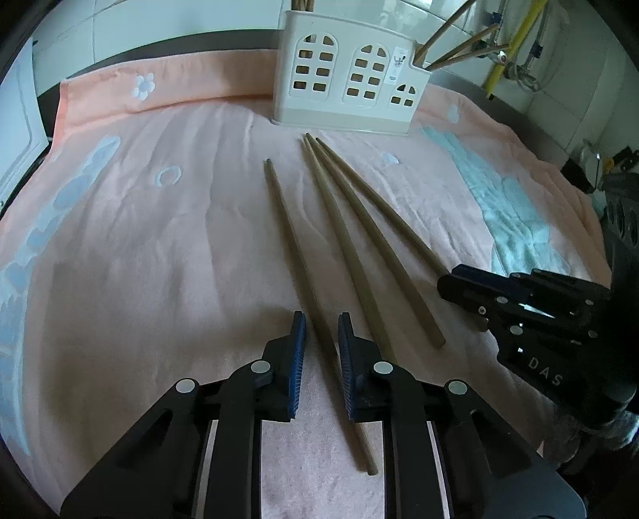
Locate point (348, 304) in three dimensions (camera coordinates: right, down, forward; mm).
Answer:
(15, 26, 138)

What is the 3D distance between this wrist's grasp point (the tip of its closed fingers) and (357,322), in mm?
20

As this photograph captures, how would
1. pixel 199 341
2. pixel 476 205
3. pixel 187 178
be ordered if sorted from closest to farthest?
1. pixel 199 341
2. pixel 187 178
3. pixel 476 205

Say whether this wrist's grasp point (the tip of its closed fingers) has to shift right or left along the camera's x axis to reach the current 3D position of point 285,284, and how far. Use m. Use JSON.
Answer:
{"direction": "left", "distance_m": 0.020}

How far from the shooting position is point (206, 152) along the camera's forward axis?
20.2 centimetres

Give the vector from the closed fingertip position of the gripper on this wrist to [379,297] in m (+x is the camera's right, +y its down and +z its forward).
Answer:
(0.035, -0.011, 0.014)

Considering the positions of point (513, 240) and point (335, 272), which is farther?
point (513, 240)

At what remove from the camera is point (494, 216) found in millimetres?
233

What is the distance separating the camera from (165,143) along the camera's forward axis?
0.205 metres

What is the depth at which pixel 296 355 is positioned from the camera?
0.081m

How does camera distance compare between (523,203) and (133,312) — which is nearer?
(133,312)

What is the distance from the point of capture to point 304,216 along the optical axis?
0.173 m

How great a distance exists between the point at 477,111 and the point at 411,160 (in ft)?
1.040

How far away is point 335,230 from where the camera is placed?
17.0cm

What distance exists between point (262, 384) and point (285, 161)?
0.193m

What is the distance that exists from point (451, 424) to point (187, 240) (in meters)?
0.165

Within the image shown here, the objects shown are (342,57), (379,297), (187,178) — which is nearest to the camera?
(379,297)

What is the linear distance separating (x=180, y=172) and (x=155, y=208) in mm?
47

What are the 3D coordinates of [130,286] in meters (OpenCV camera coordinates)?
(-0.116, 0.017, 0.115)

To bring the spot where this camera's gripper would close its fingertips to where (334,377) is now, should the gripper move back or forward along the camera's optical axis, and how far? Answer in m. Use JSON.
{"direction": "back", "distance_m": 0.018}

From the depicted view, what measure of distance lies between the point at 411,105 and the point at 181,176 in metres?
0.289

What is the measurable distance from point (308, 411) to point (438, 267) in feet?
0.420

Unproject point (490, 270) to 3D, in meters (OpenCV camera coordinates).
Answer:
(0.147, 0.011, 0.179)

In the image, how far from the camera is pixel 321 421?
0.322 ft

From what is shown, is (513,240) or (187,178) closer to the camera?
(187,178)

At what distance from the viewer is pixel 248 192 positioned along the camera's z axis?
0.583 ft

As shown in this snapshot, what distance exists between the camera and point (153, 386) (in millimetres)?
89
